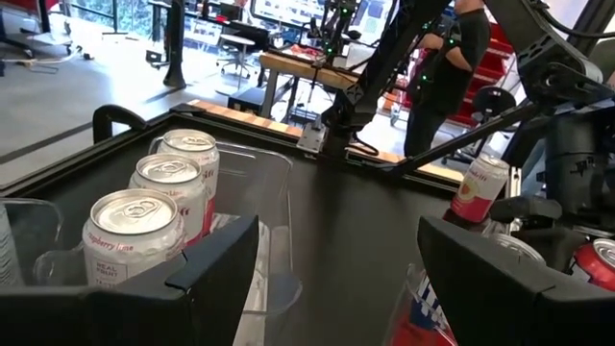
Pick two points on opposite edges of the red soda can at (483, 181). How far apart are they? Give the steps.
Real span: about 13.0 cm
Edge pixels: (462, 217), (497, 158)
Span in the image = sqrt((497 - 462)^2 + (217 - 158)^2) = 69 px
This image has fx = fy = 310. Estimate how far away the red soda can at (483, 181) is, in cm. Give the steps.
Distance from the camera = focal length * real span / span in the image = 310 * 13.0 / 69 = 58.4 cm
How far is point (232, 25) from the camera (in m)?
3.411
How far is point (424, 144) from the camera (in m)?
2.215
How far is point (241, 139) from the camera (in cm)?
69.3
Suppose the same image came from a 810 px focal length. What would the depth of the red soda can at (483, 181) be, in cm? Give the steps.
Distance from the camera = focal length * real span / span in the image = 810 * 13.0 / 69 = 152.6 cm
